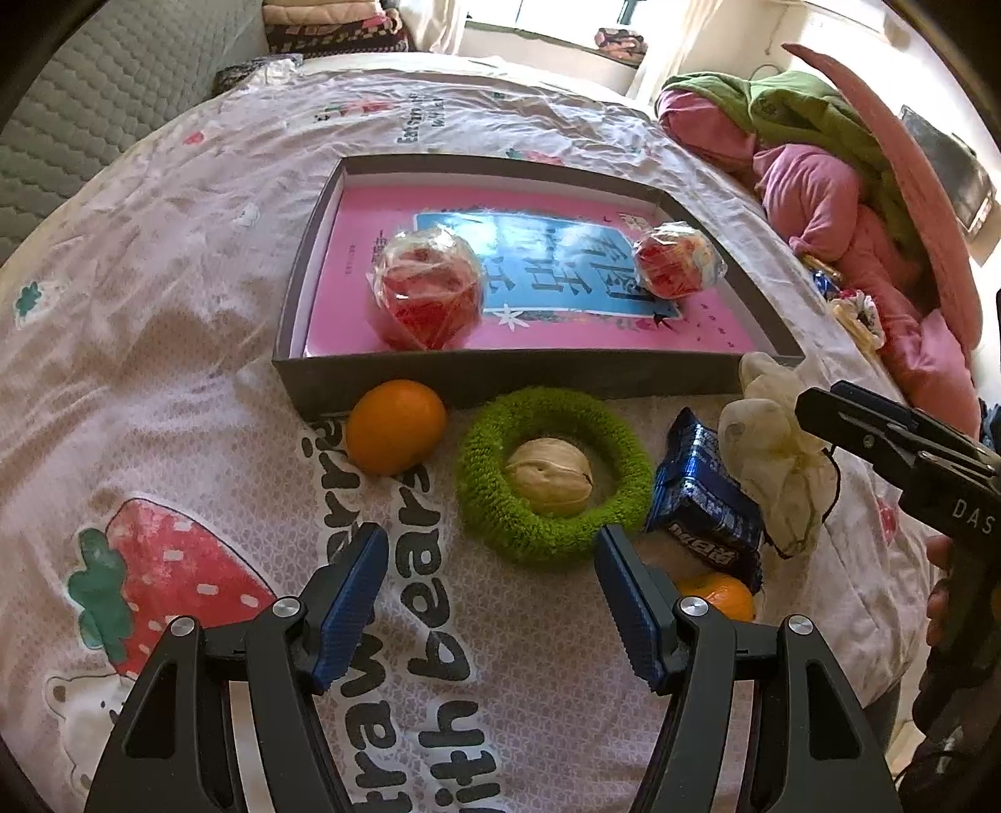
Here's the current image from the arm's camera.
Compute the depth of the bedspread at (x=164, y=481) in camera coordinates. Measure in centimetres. 11.2 cm.
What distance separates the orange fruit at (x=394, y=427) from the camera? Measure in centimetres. 12.9 cm.
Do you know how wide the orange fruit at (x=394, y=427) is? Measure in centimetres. 3.9 cm.
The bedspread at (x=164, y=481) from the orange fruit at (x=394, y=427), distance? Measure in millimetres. 102 mm.
